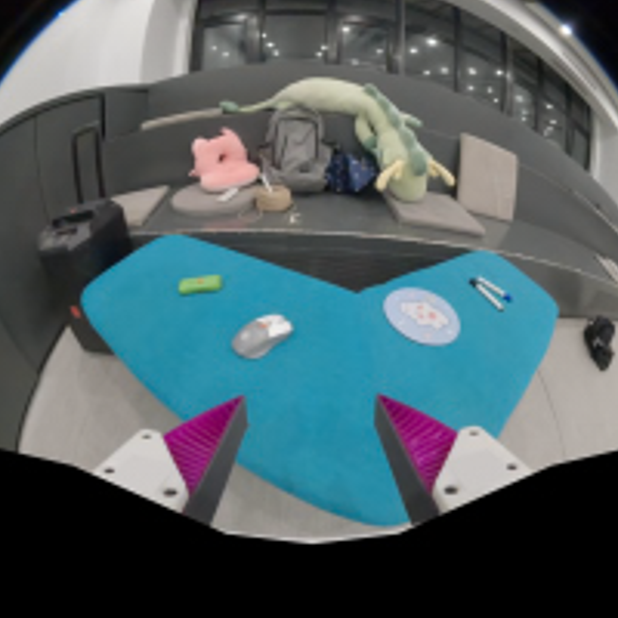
pen in view	True.
pixel of the round white disc	(424, 316)
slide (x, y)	Not in frame.
grey mouse pixel	(264, 335)
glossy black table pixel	Not in the image.
